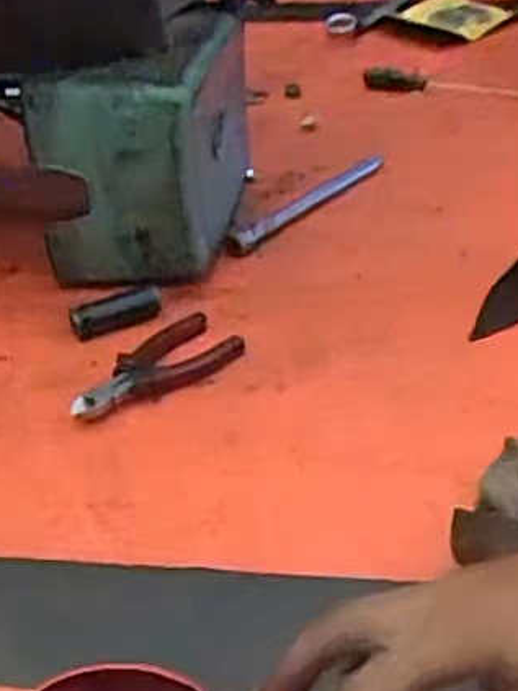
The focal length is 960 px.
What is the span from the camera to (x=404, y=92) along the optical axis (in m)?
1.241

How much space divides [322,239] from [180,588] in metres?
0.479

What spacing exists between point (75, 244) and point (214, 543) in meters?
0.366

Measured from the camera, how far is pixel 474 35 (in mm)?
1504

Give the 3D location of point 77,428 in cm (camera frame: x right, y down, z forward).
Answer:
(-14.0, 6.4, 73.6)

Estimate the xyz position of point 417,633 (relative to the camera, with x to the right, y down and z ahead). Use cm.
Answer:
(6.0, 10.9, 35.9)

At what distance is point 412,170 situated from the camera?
1.040m

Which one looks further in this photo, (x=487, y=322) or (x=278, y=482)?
(x=487, y=322)

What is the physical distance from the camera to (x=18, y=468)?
2.314ft

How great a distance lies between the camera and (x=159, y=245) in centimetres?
89.5

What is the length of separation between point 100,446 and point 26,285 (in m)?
0.277

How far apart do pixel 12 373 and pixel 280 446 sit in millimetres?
248

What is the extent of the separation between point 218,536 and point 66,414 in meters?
0.166

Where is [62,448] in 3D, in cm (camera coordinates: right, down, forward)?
(-14.8, 7.8, 72.1)

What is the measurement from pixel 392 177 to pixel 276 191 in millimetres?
128

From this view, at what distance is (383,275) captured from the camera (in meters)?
0.925

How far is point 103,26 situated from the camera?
3.364 feet

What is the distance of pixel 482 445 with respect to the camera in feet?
2.350

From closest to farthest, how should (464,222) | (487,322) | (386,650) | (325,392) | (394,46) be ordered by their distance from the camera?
(386,650) < (325,392) < (487,322) < (464,222) < (394,46)

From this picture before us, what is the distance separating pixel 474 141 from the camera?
3.613 feet

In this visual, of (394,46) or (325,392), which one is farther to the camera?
(394,46)

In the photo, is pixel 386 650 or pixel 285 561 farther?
pixel 285 561

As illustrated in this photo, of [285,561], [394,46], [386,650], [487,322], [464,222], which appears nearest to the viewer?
[386,650]
